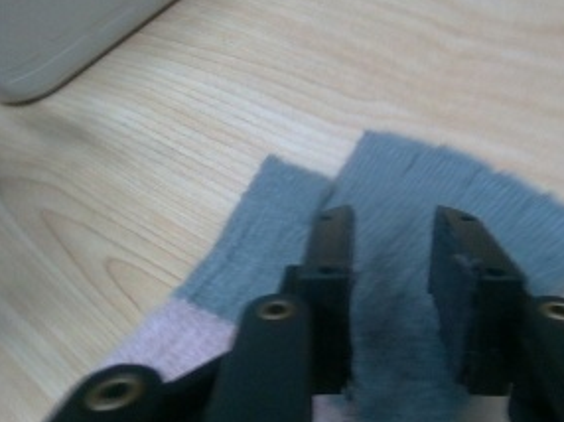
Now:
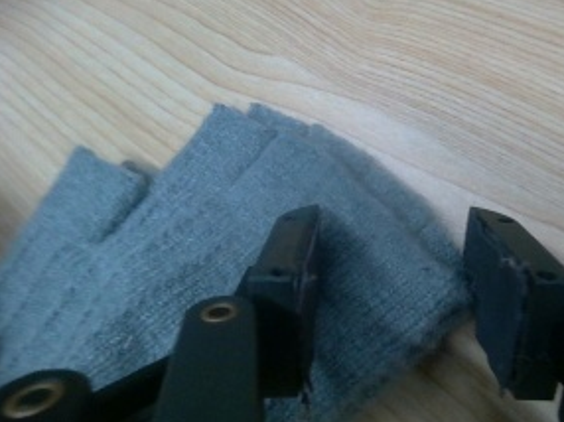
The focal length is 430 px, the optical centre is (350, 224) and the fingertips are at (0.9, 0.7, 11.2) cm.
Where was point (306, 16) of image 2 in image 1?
[394, 74]
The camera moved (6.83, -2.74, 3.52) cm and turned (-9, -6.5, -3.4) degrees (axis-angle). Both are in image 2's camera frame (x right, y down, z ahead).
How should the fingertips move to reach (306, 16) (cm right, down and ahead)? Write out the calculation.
In image 1: (394, 74)
Lens distortion: small
With the camera's turn undone = (394, 74) rotated by (9, 6.5, 3.4) degrees = (461, -6)
Disparity in x = 461 - 306 = 155 px
Pixels from centre = 461 - 350 = 111 px
Depth = (focal length * move right - pixels from centre * move ahead) / disparity = (430 * 6.83 - 111 * 3.52) / 155 = (2936.9 - 390.72) / 155 = 2546.18 / 155 = 16.4 cm
Right of the camera = (x - centre x) * depth / focal length = (306 - 350) * 16.4 / 430 = -1.7 cm
Down from the camera = (y - centre y) * depth / focal length = (16 - 224) * 16.4 / 430 = -7.9 cm
Offset = (right, down, depth) - fingertips = (-1.7, -7.9, 16.4) - (0.9, 0.7, 11.2) = (-2.6, -8.6, 5.2) cm
Would the fingertips close on that exact spot? no
